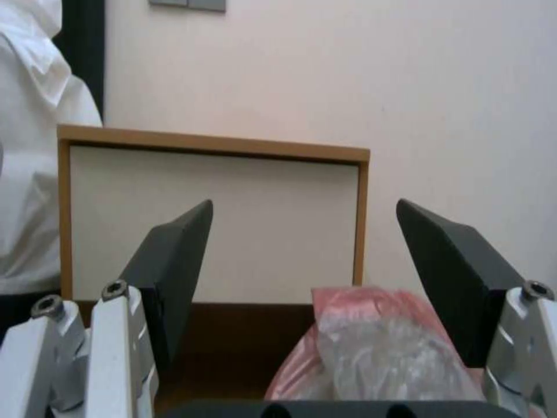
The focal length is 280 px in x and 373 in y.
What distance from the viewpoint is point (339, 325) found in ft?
0.847

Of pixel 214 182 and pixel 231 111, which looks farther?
pixel 231 111

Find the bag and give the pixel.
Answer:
(371,349)

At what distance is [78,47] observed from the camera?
0.568 meters

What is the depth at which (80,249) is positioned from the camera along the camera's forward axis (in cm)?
34.4

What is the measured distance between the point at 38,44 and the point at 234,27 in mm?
372

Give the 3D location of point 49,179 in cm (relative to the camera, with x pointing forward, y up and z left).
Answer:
(41.1, 3.6, 33.8)

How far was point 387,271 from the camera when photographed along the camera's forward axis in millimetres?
746

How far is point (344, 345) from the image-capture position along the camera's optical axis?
0.799ft

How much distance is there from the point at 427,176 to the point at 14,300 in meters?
0.823

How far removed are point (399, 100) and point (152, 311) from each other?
751 mm

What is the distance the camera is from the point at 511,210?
770mm

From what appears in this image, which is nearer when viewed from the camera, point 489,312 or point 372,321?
point 489,312

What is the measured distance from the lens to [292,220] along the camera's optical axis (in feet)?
1.223

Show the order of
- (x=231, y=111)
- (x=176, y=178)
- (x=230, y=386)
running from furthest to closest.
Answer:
(x=231, y=111), (x=230, y=386), (x=176, y=178)

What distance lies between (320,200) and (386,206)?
1.371 feet

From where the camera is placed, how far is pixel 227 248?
36.5 cm

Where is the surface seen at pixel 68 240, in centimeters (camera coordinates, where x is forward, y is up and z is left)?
(34.1, -2.5, 25.7)
